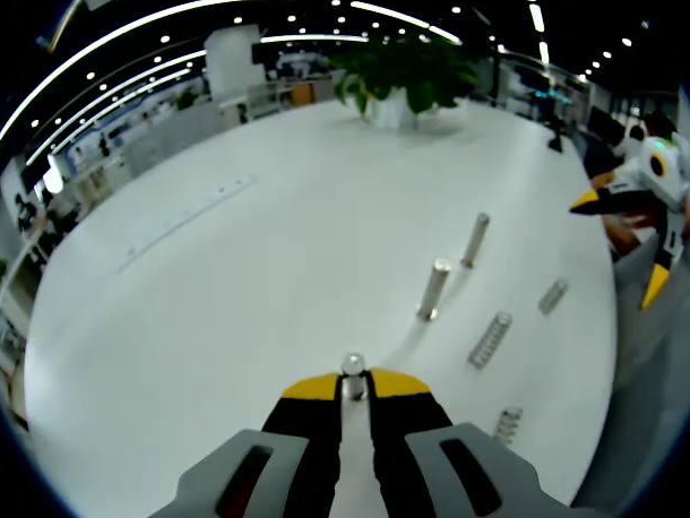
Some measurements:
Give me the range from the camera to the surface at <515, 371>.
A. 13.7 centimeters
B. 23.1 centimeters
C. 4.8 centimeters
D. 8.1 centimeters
A
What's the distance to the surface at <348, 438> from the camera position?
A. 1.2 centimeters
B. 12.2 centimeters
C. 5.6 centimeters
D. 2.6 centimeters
B
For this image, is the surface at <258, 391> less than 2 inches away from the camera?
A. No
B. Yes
A
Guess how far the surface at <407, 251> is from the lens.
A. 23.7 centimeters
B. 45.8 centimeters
A
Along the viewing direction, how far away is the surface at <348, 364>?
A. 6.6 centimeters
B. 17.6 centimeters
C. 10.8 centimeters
C
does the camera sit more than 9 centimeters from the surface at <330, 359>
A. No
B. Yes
B
